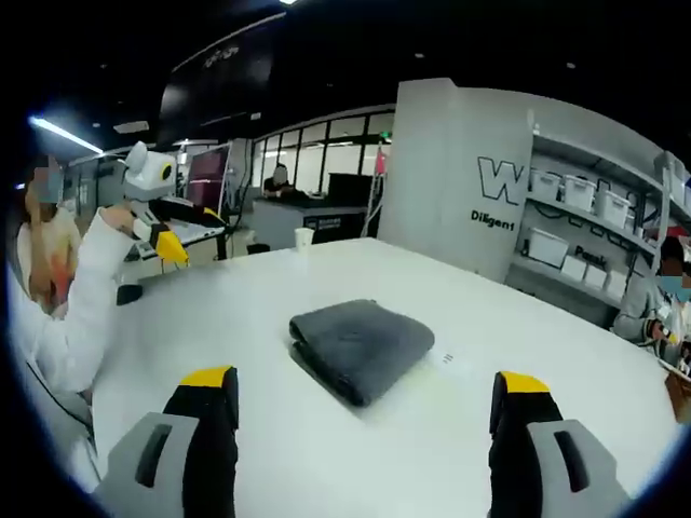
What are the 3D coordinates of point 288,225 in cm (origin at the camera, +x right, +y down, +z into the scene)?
(-75.2, -48.8, 239.8)

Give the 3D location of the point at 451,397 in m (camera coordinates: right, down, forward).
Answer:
(0.146, 0.199, 0.294)

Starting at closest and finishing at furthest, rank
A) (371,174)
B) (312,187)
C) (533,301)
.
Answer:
1. (533,301)
2. (371,174)
3. (312,187)

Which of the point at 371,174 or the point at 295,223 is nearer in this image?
the point at 295,223

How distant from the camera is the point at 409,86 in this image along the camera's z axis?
217.2cm

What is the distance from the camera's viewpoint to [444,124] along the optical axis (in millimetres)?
2146

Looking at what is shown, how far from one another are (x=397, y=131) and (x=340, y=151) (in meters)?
1.787

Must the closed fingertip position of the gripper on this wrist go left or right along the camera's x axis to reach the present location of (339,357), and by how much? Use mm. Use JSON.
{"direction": "left", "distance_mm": 36}

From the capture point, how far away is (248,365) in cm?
31.0

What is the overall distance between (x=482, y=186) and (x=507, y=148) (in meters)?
0.564

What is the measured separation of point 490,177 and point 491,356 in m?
2.358

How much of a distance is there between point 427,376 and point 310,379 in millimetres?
189

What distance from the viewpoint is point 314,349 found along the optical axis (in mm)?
307

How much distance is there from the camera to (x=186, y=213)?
0.295 meters

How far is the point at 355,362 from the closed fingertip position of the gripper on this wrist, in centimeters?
17.8

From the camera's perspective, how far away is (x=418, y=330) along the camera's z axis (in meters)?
0.363

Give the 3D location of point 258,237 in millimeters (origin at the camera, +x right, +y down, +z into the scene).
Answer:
(-1340, -428, 2879)

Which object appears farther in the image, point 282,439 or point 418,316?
point 418,316

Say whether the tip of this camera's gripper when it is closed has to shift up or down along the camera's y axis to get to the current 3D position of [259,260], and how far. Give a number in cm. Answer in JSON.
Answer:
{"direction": "up", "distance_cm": 8.5}

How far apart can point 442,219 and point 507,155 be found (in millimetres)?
1125

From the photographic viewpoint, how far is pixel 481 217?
223.3 cm

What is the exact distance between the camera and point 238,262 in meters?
0.685

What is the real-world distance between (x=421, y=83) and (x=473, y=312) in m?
2.915

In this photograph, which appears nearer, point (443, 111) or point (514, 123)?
point (514, 123)

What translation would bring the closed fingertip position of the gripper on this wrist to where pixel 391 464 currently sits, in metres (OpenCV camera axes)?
(0.028, 0.170, 0.062)

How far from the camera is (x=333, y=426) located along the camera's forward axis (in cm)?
23.8

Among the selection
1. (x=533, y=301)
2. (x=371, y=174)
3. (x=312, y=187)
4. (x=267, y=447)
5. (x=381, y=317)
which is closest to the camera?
(x=267, y=447)
